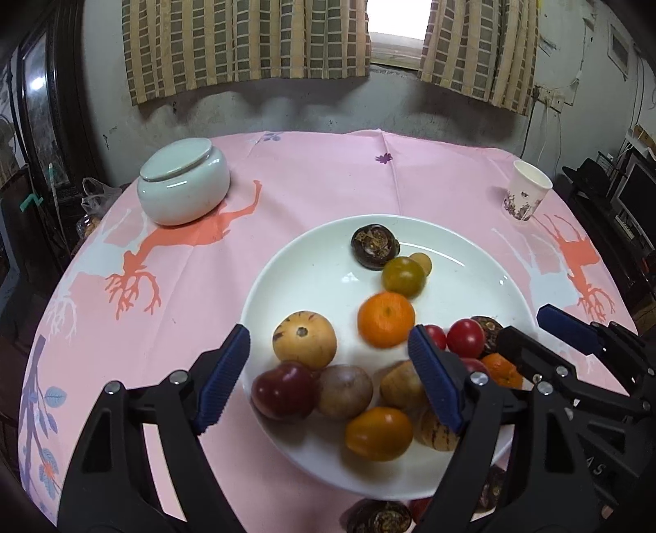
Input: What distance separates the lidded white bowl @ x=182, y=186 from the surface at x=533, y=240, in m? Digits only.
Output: 0.488
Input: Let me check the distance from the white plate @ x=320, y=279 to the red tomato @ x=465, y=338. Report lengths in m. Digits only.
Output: 0.139
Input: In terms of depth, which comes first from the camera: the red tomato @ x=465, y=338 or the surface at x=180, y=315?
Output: red tomato @ x=465, y=338
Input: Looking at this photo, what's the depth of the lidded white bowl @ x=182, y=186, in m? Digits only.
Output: 0.259
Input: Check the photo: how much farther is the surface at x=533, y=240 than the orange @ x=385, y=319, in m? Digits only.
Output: 0.109
